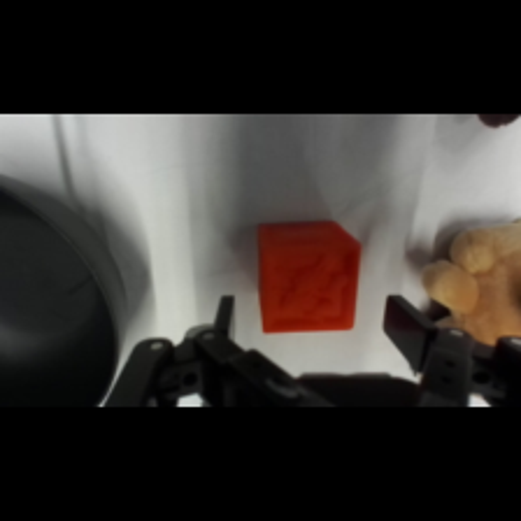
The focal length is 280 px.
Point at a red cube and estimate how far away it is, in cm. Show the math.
Pixel: (308, 277)
Opposite edges: (259, 276), (357, 276)
Apparent span = 357 - 259 = 98 px
Real span ≈ 5.5 cm
Distance from the camera = focal length * real span / apparent span = 280 * 5.5 / 98 = 15.7 cm
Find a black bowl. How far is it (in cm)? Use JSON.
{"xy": [59, 291], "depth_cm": 21.0}
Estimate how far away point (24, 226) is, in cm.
19.3
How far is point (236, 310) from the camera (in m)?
0.221
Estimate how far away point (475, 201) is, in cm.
20.0
